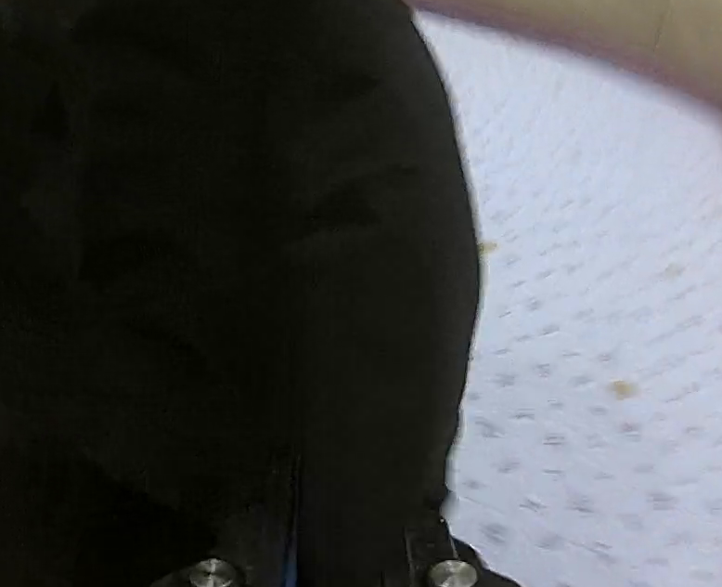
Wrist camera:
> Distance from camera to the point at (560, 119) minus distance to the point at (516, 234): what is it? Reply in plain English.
The front-to-back separation from the point at (516, 234) back to the point at (560, 119) is 11.0 inches.
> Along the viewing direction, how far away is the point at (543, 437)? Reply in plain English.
Along the camera's viewing axis, the point at (543, 437) is 15.5 inches out.
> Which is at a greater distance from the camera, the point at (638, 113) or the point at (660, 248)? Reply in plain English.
Between the point at (638, 113) and the point at (660, 248), the more distant from the lens is the point at (638, 113).
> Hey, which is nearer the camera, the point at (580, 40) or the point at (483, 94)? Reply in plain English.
In this photo, of the point at (580, 40) and the point at (483, 94), the one closer to the camera is the point at (483, 94).
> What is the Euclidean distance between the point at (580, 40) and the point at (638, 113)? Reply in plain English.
The point at (580, 40) and the point at (638, 113) sit about 15.6 inches from each other.
